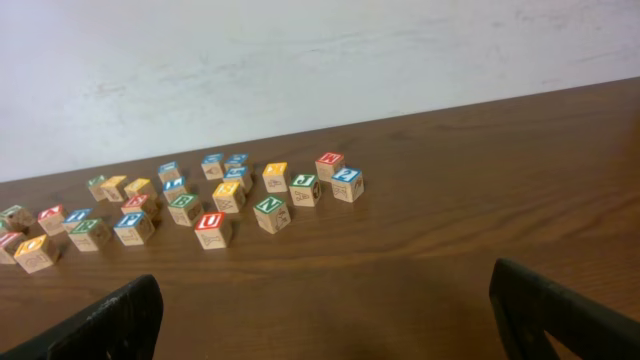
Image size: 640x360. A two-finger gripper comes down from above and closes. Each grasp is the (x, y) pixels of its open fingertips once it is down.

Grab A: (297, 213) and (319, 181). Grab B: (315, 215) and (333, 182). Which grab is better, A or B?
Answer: A

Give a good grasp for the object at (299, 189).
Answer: [[309, 208], [324, 186]]

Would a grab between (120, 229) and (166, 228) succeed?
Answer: Yes

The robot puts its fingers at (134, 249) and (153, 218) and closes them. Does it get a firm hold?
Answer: Yes

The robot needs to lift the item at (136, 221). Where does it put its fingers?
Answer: [[106, 251], [166, 216]]

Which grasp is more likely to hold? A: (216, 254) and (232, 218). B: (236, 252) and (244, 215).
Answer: A

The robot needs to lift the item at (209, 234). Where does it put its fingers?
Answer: [[195, 239], [238, 233]]

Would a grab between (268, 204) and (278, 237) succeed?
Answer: Yes

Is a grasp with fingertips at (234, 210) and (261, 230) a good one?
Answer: No

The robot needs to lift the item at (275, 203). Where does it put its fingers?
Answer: [[257, 231], [290, 208]]

